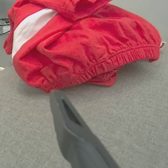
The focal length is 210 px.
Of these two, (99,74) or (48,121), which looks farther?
(99,74)

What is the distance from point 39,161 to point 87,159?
15.4cm

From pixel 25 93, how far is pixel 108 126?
11.5 centimetres

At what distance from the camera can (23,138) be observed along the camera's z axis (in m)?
0.231

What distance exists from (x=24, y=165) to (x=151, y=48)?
210 millimetres

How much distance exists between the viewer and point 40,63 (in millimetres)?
253

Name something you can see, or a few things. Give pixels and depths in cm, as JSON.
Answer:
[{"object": "garment", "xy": [85, 44], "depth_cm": 25.3}]

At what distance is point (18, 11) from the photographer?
281mm

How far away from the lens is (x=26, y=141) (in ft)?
0.748

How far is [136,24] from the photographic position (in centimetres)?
30.6

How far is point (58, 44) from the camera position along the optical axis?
254 mm

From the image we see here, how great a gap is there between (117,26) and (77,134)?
221 mm

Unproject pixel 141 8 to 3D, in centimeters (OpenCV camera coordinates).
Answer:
(18.2, -24.8, 78.2)

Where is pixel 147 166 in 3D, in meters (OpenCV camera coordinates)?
(0.055, 0.075, 0.217)

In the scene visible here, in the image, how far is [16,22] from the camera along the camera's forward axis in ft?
0.912

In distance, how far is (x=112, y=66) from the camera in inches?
10.70

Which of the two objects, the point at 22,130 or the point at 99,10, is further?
the point at 99,10

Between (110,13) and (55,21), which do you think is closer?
(55,21)
